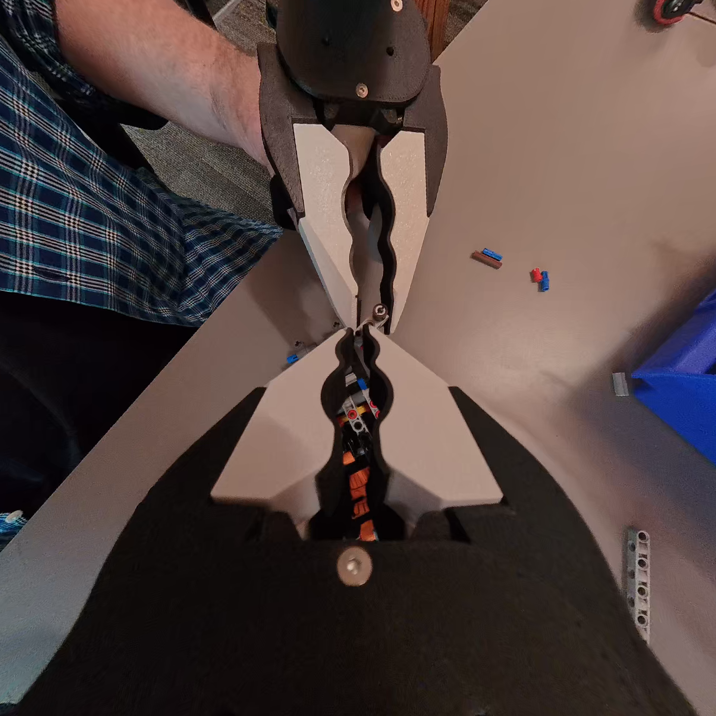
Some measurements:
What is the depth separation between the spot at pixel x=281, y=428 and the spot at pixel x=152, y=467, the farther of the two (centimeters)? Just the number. 16.1
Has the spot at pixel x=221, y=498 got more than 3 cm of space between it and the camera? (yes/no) Yes.
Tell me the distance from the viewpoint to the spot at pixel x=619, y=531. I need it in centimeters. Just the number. 20.1
